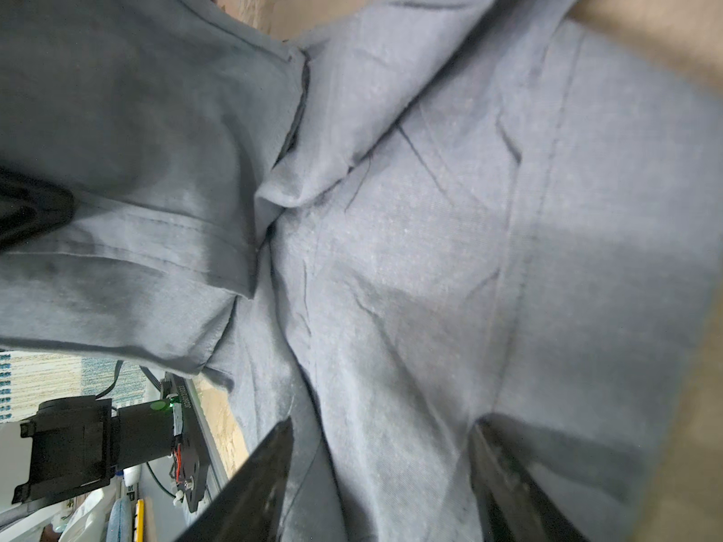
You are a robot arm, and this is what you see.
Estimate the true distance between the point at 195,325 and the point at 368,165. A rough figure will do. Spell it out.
sixteen centimetres
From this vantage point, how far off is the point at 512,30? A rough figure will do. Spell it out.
eight centimetres
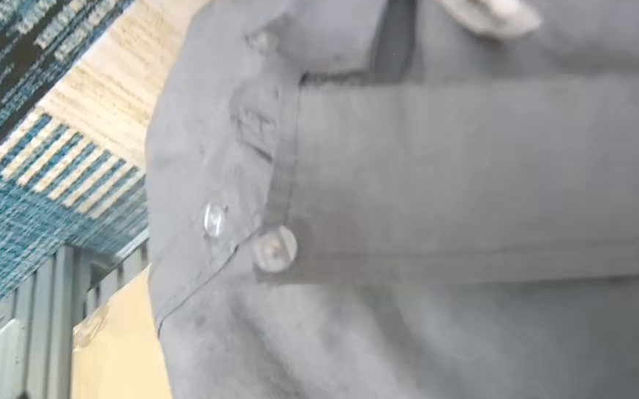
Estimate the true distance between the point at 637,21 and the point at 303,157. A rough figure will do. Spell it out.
ten centimetres
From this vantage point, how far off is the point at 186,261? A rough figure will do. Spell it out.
twenty centimetres
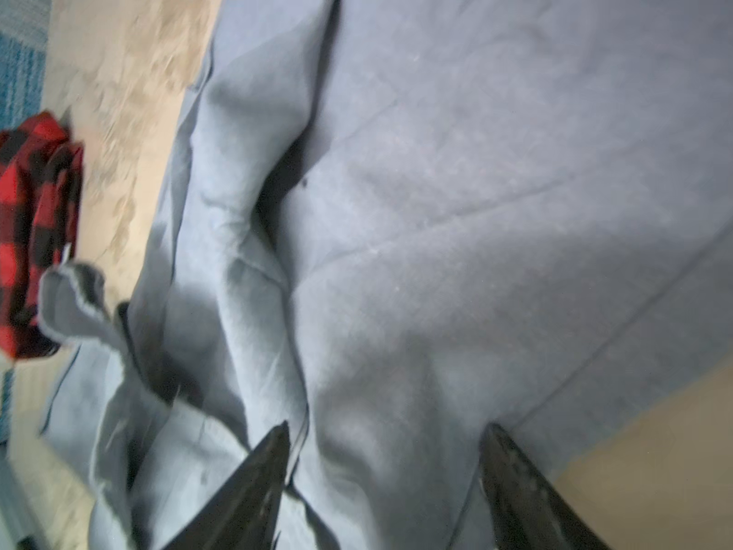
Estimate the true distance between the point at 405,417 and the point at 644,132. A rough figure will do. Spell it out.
ten centimetres
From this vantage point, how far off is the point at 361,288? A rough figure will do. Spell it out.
eleven centimetres
